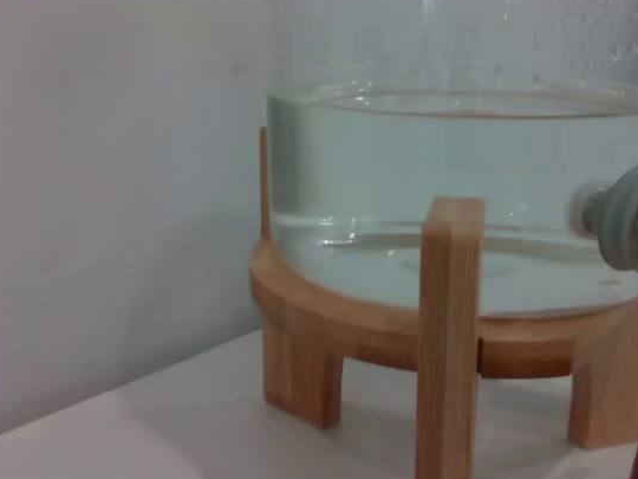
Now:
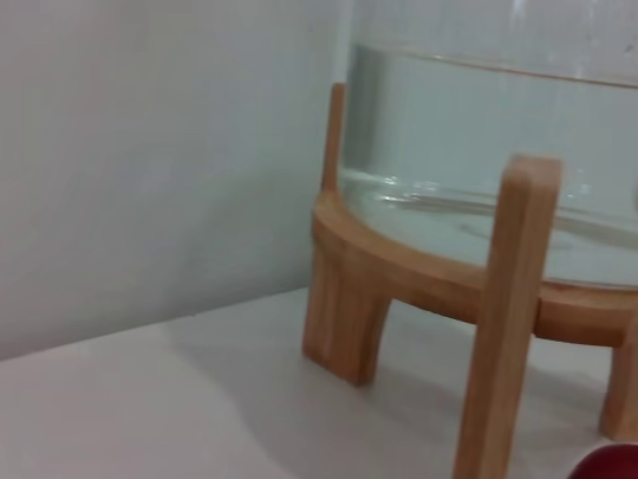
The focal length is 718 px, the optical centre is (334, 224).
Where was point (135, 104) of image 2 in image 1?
[58, 170]
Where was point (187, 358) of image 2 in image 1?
[145, 424]
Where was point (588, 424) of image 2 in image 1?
[558, 434]
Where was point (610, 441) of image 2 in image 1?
[580, 451]
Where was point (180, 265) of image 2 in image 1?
[128, 325]
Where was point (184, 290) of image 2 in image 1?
[137, 349]
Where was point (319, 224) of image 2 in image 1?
[256, 282]
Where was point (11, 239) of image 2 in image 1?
out of view
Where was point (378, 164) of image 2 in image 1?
[308, 213]
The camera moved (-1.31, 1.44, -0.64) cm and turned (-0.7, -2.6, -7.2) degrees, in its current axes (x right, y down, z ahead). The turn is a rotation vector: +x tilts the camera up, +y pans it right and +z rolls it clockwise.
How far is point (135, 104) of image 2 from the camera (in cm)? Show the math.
Same point in image 1: (58, 170)
Lens distortion: small
Corrected for the turn = (58, 170) rotated by (0.7, 2.6, 7.2) degrees = (104, 130)
Shift in x = 104 − 135 = -31 px
Pixels from centre = 104 − 334 = -230 px
Depth = (focal length × move right − pixels from centre × move ahead) / shift = (718 × (-1.31) − (-230) × (-0.64)) / (-31) = (-940.58 − 147.2) / (-31) = -1087.78 / (-31) = 35.1 cm
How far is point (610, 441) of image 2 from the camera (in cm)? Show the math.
Same point in image 1: (580, 451)
Lens distortion: small
Corrected for the turn = (580, 451) rotated by (0.7, 2.6, 7.2) degrees = (585, 476)
Shift in y = 476 − 441 = 35 px
Pixels from centre = 476 − 224 = 252 px
Depth = (focal length × move down − pixels from centre × move ahead) / shift = (718 × 1.44 − 252 × (-0.64)) / 35 = (1033.92 − (-161.28)) / 35 = 1195.2 / 35 = 34.1 cm
